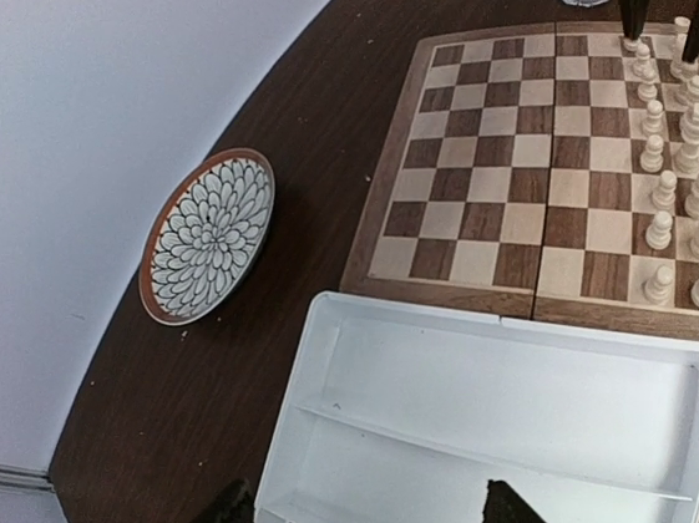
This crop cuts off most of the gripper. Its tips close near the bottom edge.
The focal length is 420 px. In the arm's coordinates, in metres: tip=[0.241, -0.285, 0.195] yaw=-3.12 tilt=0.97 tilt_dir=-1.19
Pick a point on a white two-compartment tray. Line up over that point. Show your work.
White two-compartment tray: pixel (416, 404)
Spot straight below the gripper: (498, 483)
Offset right in the image ≈ -0.053 m
Offset up in the image ≈ 0.057 m
Image right, in the arm's axes = (cos(yaw), sin(yaw)) = (cos(-3.12), sin(-3.12)) = (-1.000, -0.022)
Image up, in the arm's axes = (-sin(yaw), cos(yaw)) = (0.022, -1.000)
Move = offset right × image right + offset up × image up = -0.053 × (-1.000, -0.022) + 0.057 × (0.022, -1.000) = (0.054, -0.056) m
Target = tip + move = (0.241, -0.285) + (0.054, -0.056) = (0.295, -0.341) m
Distance to move = √(0.054² + (-0.056)²) = 0.078 m
Lined up to begin with (within 0.02 m)? 0.078 ≥ 0.02, so no
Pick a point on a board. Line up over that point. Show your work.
Board: pixel (510, 208)
Spot straight below the gripper: (498, 483)
Offset right in the image ≈ 0.033 m
Offset up in the image ≈ 0.174 m
Image right, in the arm's axes = (cos(yaw), sin(yaw)) = (cos(-3.12), sin(-3.12)) = (-1.000, -0.022)
Image up, in the arm's axes = (-sin(yaw), cos(yaw)) = (0.022, -1.000)
Move = offset right × image right + offset up × image up = 0.033 × (-1.000, -0.022) + 0.174 × (0.022, -1.000) = (-0.029, -0.175) m
Target = tip + move = (0.241, -0.285) + (-0.029, -0.175) = (0.212, -0.460) m
Distance to move = √((-0.029)² + (-0.175)²) = 0.177 m
Lined up to begin with (within 0.02 m)? 0.177 ≥ 0.02, so no
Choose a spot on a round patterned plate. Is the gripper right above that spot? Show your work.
Round patterned plate: pixel (211, 224)
Spot straight below the gripper: (498, 483)
Offset right in the image ≈ -0.283 m
Offset up in the image ≈ 0.268 m
Image right, in the arm's axes = (cos(yaw), sin(yaw)) = (cos(-3.12), sin(-3.12)) = (-1.000, -0.022)
Image up, in the arm's axes = (-sin(yaw), cos(yaw)) = (0.022, -1.000)
Move = offset right × image right + offset up × image up = -0.283 × (-1.000, -0.022) + 0.268 × (0.022, -1.000) = (0.289, -0.262) m
Target = tip + move = (0.241, -0.285) + (0.289, -0.262) = (0.530, -0.547) m
Distance to move = √(0.289² + (-0.262)²) = 0.390 m
Lined up (within 0.02 m)? 0.390 ≥ 0.02, so no
